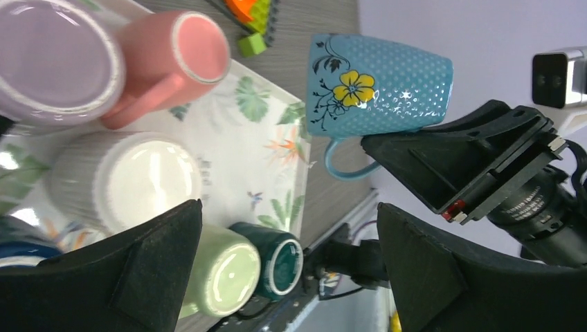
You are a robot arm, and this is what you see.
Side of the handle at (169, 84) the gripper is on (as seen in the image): right
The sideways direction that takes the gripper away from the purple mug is right.
